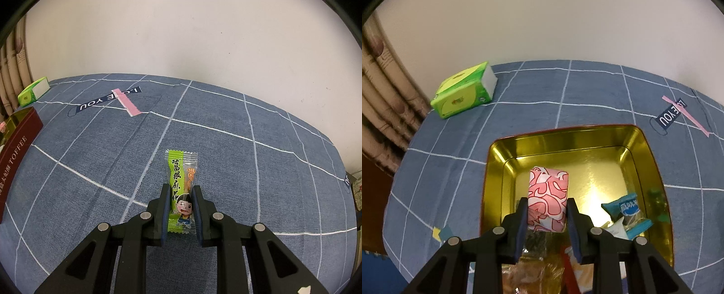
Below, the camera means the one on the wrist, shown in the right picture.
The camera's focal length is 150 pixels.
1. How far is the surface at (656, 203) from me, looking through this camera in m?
0.116
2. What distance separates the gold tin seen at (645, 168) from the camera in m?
0.141
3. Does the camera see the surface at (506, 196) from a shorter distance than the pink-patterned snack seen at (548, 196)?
No.
